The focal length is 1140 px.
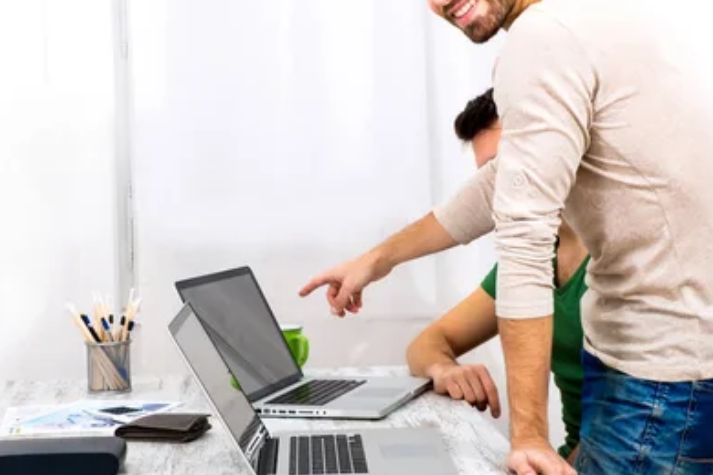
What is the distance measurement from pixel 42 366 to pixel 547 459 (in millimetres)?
1731

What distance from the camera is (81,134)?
2835mm

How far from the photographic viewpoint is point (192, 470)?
5.19 feet

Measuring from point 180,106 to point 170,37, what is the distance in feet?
0.58

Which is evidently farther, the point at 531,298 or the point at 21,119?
the point at 21,119

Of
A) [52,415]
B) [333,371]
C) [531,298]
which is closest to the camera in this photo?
[531,298]

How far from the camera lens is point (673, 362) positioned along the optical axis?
1.64 m

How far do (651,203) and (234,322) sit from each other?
2.70 feet

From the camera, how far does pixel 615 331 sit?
67.3 inches

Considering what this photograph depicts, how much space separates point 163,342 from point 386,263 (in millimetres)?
848

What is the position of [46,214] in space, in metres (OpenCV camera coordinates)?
(-0.78, -0.06, 2.84)

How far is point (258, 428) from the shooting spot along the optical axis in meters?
1.66

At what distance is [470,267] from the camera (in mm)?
3009

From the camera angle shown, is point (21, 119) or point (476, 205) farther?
point (21, 119)

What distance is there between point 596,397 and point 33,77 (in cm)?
171

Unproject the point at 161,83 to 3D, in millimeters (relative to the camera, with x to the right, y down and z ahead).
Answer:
(-490, -389, 2838)

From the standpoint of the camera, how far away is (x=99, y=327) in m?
2.19

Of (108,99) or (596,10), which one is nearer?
(596,10)

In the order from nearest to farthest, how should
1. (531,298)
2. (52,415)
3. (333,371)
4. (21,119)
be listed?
1. (531,298)
2. (52,415)
3. (333,371)
4. (21,119)

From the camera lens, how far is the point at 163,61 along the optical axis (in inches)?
112

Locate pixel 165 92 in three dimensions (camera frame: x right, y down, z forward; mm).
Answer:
(-481, -366, 2841)

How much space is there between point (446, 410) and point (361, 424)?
182 mm

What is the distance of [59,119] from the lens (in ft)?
9.28
